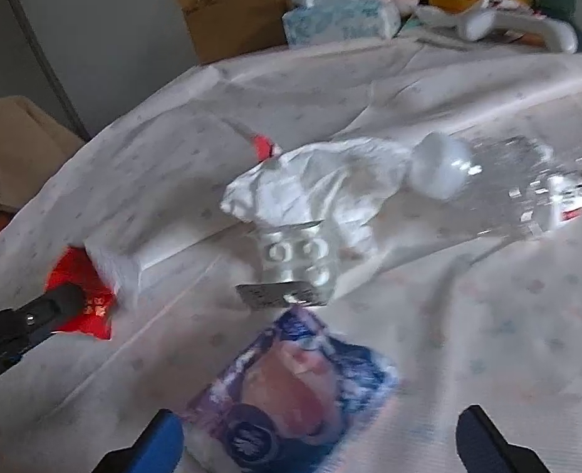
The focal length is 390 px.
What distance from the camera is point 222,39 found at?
553mm

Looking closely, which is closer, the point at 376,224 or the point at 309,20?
the point at 376,224

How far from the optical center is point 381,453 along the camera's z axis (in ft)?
0.394

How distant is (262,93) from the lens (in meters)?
0.394

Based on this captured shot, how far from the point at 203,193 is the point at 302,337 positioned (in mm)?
162

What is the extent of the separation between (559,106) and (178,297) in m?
0.334

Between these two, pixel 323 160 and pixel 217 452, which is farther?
pixel 323 160

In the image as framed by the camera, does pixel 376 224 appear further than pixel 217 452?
Yes

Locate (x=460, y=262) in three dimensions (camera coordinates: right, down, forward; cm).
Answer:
(8.1, 1.1, 17.3)

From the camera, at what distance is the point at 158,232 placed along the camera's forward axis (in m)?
0.252

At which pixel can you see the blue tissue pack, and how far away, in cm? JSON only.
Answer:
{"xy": [293, 414], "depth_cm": 12.1}

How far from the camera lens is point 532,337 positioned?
134mm

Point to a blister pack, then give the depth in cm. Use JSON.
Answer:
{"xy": [296, 260], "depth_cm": 18.5}

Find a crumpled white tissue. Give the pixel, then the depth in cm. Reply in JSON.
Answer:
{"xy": [318, 185], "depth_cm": 19.6}

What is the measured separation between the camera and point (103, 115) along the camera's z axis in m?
1.522

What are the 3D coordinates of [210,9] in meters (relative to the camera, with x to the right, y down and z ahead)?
(-0.128, -0.360, 0.517)

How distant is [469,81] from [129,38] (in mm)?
1308

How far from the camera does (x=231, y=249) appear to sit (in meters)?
0.223

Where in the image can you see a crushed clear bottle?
(512, 185)

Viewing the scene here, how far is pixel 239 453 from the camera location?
117 millimetres

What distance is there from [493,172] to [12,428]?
310mm
